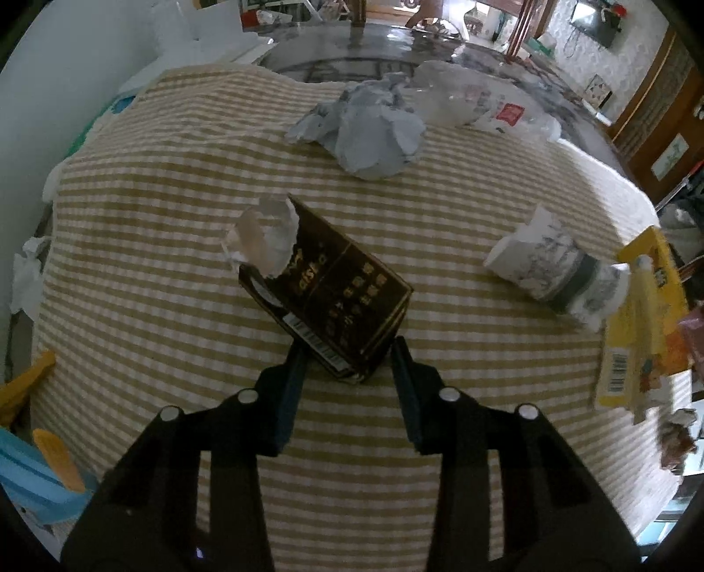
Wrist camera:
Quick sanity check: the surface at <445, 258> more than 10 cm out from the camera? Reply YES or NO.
YES.
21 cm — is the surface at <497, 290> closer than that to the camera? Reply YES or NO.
YES.
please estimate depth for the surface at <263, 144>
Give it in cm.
16.7 cm.
